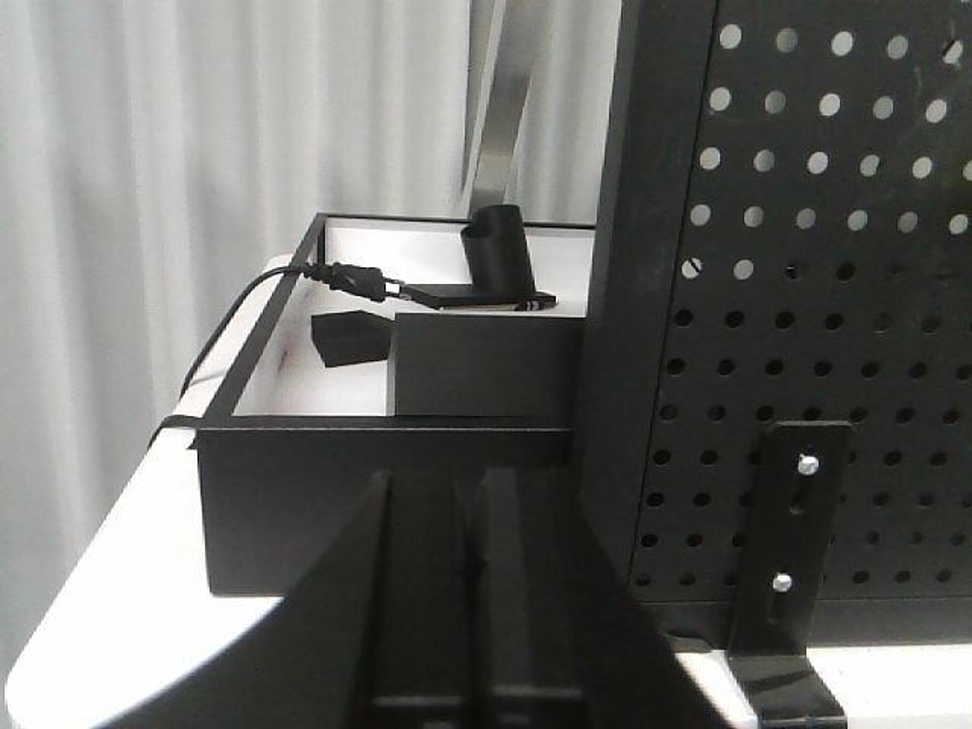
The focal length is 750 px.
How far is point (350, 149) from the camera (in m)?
0.91
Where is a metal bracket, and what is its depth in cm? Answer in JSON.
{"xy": [805, 454], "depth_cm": 24.2}
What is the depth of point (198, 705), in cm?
6.1
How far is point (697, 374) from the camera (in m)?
0.23
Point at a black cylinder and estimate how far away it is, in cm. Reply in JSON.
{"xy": [494, 239], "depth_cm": 60.0}
